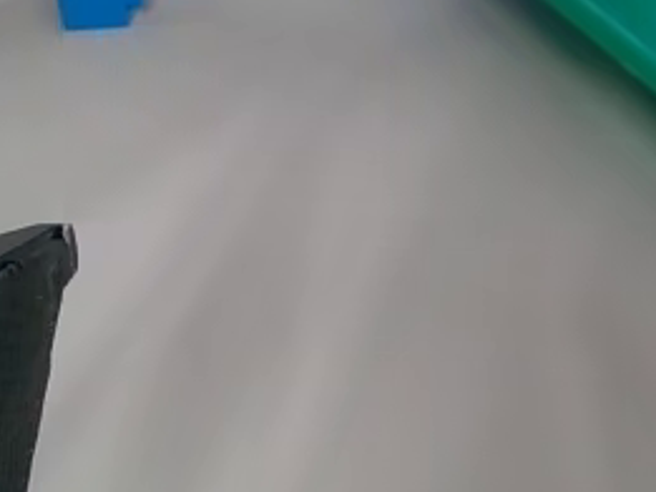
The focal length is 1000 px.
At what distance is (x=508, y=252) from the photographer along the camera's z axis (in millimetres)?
220

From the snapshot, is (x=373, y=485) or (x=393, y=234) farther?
(x=393, y=234)

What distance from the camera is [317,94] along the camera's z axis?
0.865ft

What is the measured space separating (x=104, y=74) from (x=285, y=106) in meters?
0.052

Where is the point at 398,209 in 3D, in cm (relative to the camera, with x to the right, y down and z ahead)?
(1.6, -0.9, 23.0)

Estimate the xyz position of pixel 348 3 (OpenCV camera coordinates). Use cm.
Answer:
(0.6, -7.4, 29.8)

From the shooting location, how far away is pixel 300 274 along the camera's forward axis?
0.705 ft

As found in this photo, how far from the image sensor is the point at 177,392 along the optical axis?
19.2 cm

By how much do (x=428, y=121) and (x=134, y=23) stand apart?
9.6cm

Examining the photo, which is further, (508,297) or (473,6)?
(473,6)

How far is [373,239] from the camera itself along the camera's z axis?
22.3 centimetres

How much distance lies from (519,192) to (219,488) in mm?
102

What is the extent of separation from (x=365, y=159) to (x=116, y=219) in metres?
0.061

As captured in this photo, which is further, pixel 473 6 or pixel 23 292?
pixel 473 6

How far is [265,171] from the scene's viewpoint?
9.46 inches

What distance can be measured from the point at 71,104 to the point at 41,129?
13mm

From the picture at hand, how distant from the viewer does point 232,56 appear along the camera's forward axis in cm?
27.8

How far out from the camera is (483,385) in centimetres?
19.4

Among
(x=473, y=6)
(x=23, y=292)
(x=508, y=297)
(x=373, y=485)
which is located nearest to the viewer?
(x=23, y=292)

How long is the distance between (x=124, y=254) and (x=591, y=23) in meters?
0.125

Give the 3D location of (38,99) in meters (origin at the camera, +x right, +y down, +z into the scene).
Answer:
(-0.076, -0.039, 0.262)

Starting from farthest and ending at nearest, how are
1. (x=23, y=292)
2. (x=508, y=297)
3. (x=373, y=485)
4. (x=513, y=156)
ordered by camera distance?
(x=513, y=156) > (x=508, y=297) > (x=373, y=485) > (x=23, y=292)

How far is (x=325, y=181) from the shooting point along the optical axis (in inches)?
9.33
